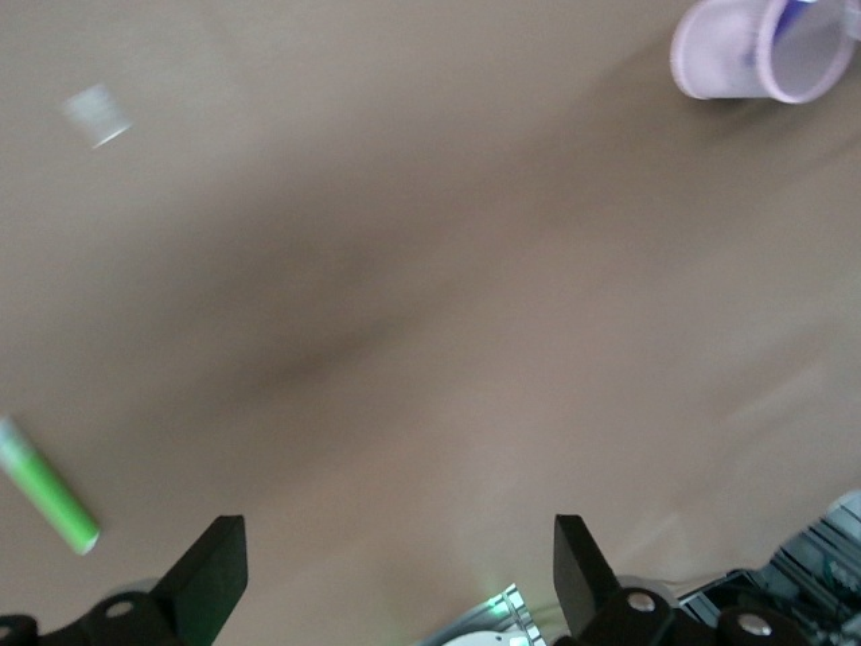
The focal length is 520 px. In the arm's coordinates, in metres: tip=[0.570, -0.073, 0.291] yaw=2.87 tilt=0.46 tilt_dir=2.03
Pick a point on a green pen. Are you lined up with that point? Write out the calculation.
Green pen: pixel (47, 491)
Where the gripper would land: (305, 265)
Gap right in the image ≈ -0.222 m
Gap up in the image ≈ -0.157 m
Image right, in the arm's axes = (cos(yaw), sin(yaw)) = (cos(2.87), sin(2.87)) = (-0.963, 0.268)
Image up, in the arm's axes = (-sin(yaw), cos(yaw)) = (-0.268, -0.963)
Move = gap right × image right + gap up × image up = -0.222 × (-0.963, 0.268) + (-0.157) × (-0.268, -0.963) = (0.256, 0.092) m
Goal = tip + move = (0.570, -0.073) + (0.256, 0.092) = (0.826, 0.019) m
Length of the move = √(0.256² + 0.092²) = 0.272 m
Lined up (within 0.02 m)? 0.272 ≥ 0.02, so no
